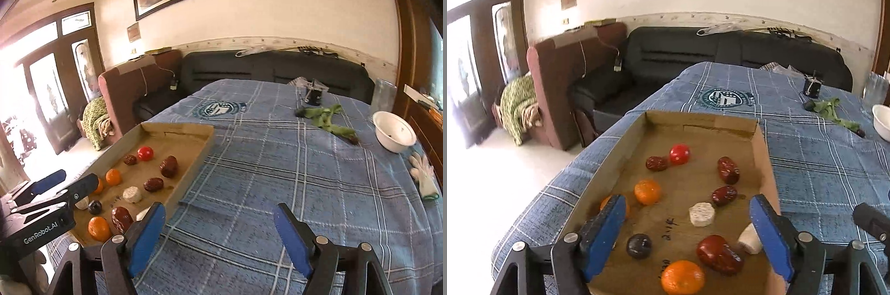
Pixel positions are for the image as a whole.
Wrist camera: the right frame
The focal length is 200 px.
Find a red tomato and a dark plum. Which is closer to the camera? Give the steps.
Red tomato: at (680, 154), depth ≈ 27.3 cm
Dark plum: at (639, 246), depth ≈ 16.5 cm
Depths: 16.5 < 27.3
Answer: dark plum
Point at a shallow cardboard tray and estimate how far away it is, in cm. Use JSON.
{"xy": [765, 171], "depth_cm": 24.6}
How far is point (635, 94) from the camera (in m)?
1.374
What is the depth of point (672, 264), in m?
0.145
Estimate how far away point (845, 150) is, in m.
0.322
